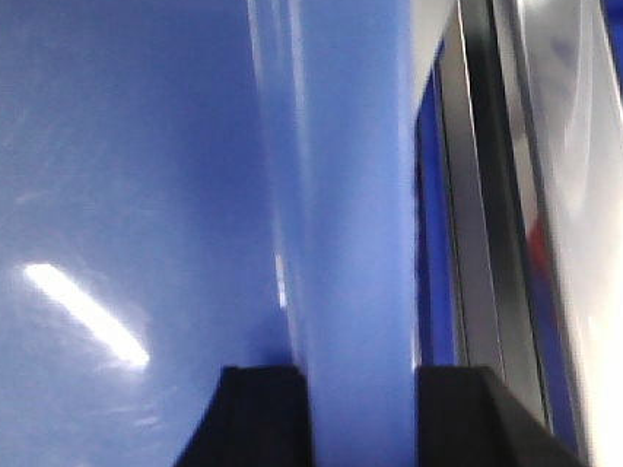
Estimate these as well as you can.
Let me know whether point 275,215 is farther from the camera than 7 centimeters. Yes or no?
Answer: Yes
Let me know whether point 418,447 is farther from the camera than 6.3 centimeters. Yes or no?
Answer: Yes
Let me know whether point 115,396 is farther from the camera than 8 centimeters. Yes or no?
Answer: Yes
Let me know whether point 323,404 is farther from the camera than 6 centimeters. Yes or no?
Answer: Yes
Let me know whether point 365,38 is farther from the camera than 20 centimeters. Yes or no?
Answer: No
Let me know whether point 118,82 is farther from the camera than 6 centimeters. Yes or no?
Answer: Yes
